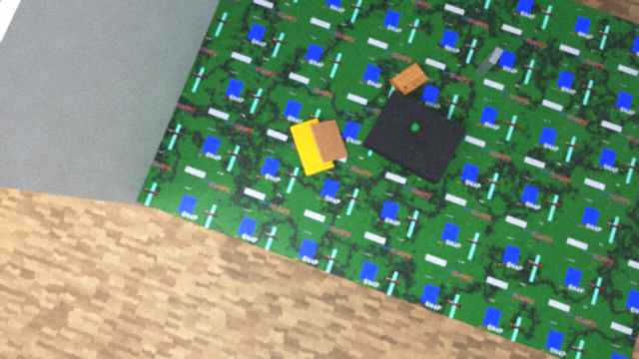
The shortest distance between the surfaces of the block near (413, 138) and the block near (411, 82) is 0.010m.
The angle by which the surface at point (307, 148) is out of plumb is 90°.
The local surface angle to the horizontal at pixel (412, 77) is 2°.
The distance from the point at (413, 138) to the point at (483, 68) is 0.251m.
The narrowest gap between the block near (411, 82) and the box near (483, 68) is 0.130m.
